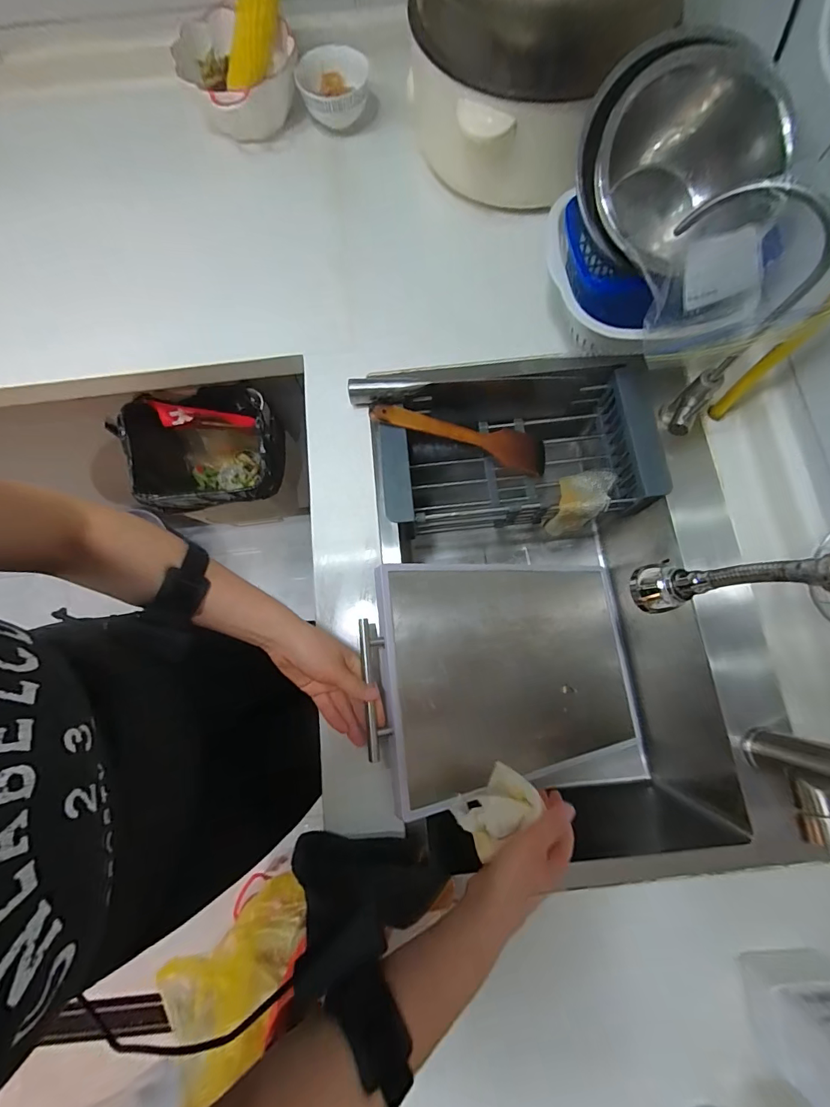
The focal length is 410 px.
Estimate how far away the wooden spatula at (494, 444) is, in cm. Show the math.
Opposite edges: (377, 405), (544, 467)
True span ≈ 25.8 cm
Span in the image = √((544 − 377)² + (467 − 405)²) = 178 px
Distance = focal length × true span ÷ span in the image = 410 × 25.8 ÷ 178 = 59.4 cm
